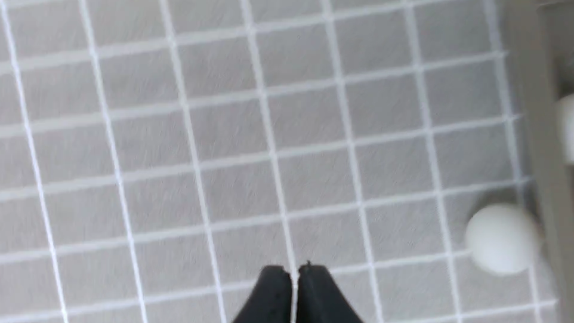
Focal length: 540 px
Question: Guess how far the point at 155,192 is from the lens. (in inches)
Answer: 12.7

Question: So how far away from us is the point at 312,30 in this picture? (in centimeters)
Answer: 32.0

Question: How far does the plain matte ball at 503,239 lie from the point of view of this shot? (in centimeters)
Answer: 31.0

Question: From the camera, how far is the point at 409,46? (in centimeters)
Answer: 32.0

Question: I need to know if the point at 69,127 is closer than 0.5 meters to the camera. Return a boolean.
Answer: true

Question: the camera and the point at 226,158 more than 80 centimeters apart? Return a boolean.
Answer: false

